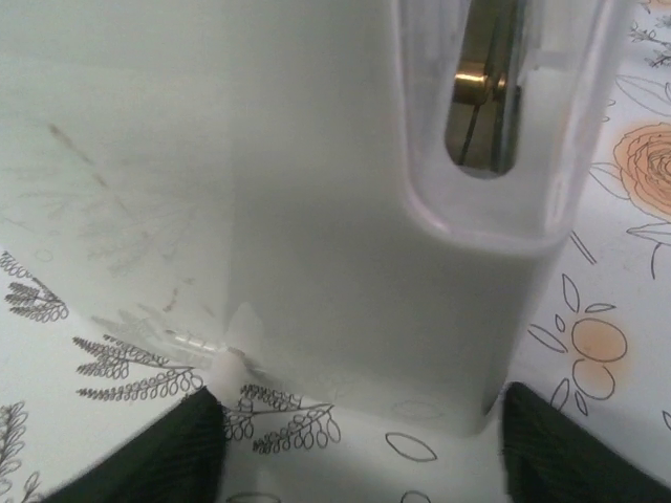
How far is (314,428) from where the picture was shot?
9.8 cm

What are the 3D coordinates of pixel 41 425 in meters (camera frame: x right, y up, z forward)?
(-0.066, -0.039, 0.103)

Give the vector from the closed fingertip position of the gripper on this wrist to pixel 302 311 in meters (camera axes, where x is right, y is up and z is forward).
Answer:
(-0.012, 0.025, -0.023)

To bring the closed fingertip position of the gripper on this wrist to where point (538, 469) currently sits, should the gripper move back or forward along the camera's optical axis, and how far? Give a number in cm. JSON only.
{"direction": "back", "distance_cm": 2.0}

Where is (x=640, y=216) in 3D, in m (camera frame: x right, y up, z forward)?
(0.085, 0.010, 0.121)

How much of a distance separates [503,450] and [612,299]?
0.159 feet

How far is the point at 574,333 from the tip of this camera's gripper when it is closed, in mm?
54

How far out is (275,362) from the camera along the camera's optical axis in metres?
0.091

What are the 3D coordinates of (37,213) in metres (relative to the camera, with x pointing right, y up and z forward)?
(-0.049, 0.006, 0.076)

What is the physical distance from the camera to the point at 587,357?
102 millimetres

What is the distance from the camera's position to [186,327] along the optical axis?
0.093 metres

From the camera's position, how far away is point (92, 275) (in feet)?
0.290

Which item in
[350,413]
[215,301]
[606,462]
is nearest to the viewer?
[606,462]

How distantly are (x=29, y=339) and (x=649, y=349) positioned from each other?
0.151 metres

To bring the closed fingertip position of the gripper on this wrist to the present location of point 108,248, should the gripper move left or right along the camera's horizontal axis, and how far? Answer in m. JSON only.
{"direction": "left", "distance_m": 0.045}

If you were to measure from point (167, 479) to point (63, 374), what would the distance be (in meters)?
0.054

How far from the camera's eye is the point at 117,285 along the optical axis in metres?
0.088

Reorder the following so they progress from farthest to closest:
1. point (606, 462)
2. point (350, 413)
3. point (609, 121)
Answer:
point (609, 121) > point (350, 413) > point (606, 462)

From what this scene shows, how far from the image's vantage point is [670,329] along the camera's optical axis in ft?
0.340

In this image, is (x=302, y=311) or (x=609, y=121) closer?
(x=302, y=311)

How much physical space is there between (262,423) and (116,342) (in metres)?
0.043

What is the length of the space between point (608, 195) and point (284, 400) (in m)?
0.106

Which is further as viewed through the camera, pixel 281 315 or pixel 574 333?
pixel 574 333

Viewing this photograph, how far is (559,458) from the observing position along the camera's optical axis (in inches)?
2.60

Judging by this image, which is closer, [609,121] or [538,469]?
[538,469]

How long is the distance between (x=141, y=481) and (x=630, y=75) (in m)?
0.183

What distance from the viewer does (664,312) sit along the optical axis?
0.348ft
